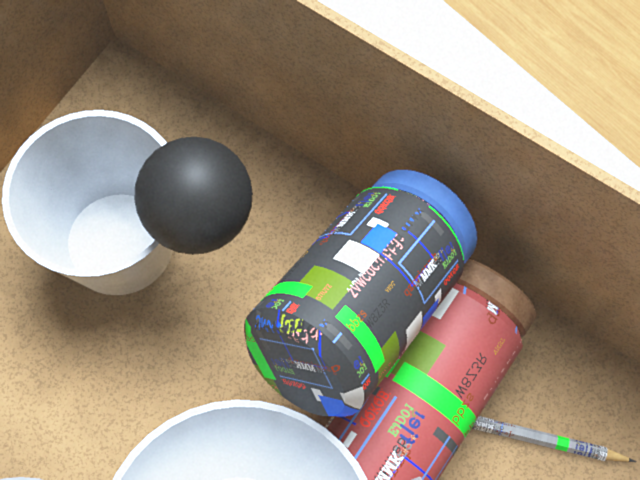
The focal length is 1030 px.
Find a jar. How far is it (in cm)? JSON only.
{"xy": [361, 293], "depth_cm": 45.7}
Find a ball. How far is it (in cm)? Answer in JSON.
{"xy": [193, 195], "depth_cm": 47.1}
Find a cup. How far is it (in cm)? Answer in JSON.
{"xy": [85, 201], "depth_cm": 60.2}
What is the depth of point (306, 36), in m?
0.49
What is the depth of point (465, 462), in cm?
56.6
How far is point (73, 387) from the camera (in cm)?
57.6
